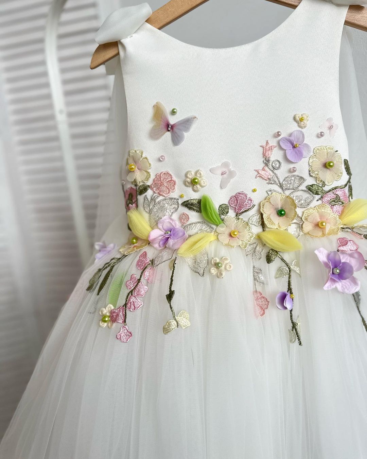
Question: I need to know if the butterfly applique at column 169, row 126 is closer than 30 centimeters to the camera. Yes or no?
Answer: No.

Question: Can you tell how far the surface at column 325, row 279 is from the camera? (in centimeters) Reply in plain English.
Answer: The photo places the surface at column 325, row 279 at a depth of 60.5 centimeters.

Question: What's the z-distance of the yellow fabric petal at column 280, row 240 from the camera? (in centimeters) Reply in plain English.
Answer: The camera sees the yellow fabric petal at column 280, row 240 at a depth of 62.3 centimeters.

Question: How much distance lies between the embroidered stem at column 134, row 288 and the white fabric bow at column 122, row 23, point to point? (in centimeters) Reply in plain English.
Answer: The real-world distance between the embroidered stem at column 134, row 288 and the white fabric bow at column 122, row 23 is approximately 31.4 centimeters.

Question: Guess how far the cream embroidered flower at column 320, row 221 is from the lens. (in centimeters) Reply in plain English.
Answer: Along the camera's viewing axis, the cream embroidered flower at column 320, row 221 is 63.1 centimeters out.

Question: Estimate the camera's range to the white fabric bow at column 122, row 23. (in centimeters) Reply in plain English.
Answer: From the lens, the white fabric bow at column 122, row 23 is about 67.0 centimeters away.

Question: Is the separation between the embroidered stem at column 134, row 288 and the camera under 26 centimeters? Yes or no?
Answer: No.

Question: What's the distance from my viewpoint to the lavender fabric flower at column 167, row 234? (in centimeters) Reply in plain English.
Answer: In camera coordinates, the lavender fabric flower at column 167, row 234 has a depth of 65.7 centimeters.

